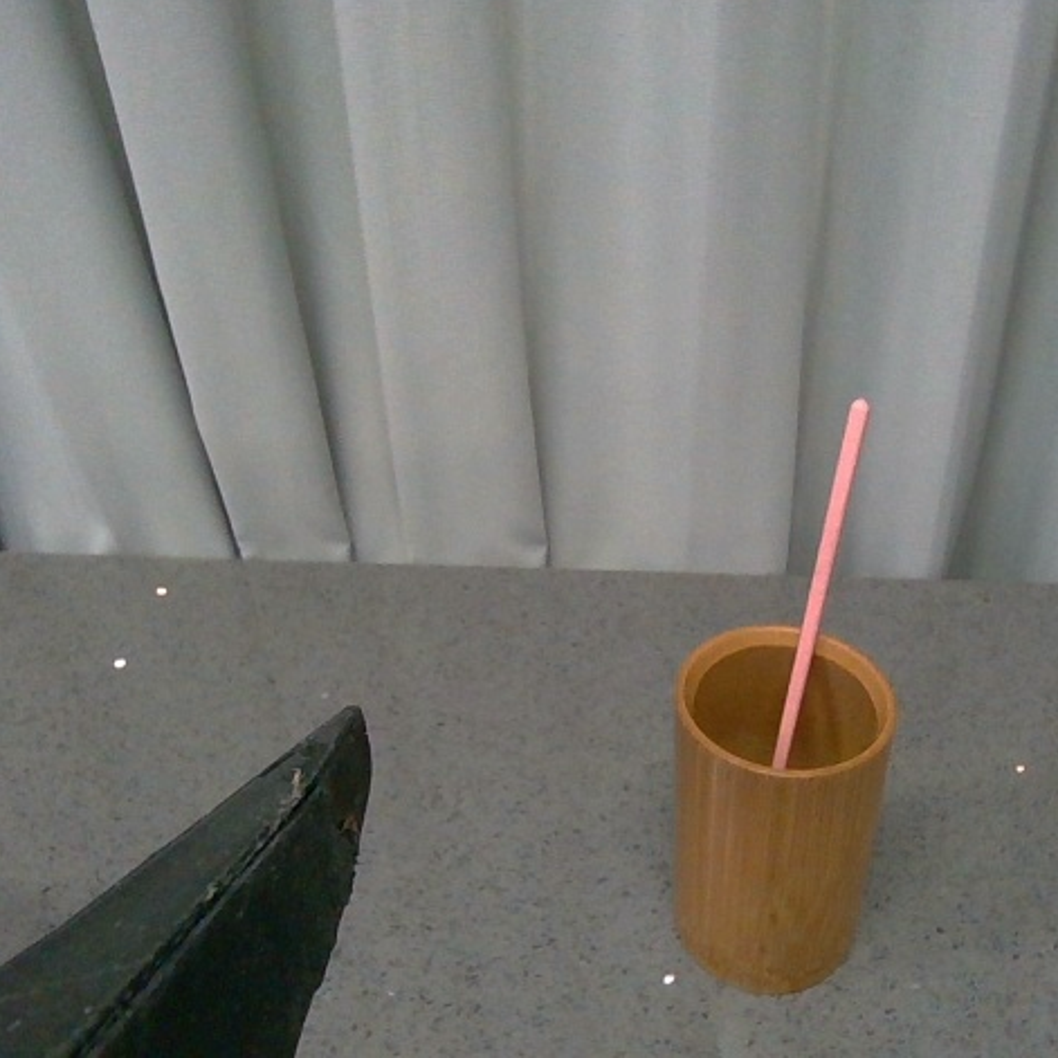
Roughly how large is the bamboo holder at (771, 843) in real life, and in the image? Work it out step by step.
Physical size ≈ 14.8 cm
Opposite edges: (786, 627), (786, 991)
Size in pixels = 991 - 627 = 364 px
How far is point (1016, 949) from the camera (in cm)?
38.3
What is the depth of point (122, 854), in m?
0.43
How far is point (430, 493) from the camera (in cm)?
60.6
